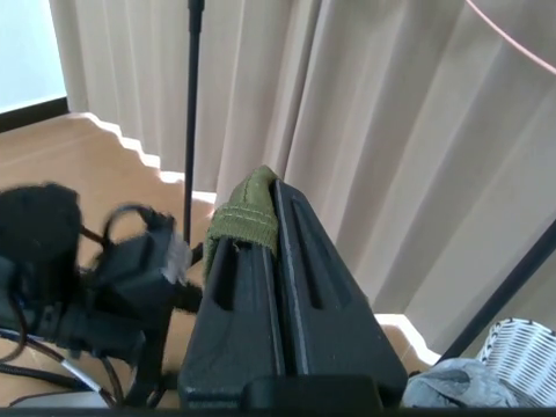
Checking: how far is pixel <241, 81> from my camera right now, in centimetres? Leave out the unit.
101.8
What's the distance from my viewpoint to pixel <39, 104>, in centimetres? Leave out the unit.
167.0
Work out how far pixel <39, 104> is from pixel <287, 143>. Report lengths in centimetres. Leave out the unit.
133.2
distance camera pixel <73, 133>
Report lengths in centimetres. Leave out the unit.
161.3
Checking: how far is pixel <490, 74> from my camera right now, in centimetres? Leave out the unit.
73.2
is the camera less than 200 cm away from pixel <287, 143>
Yes.
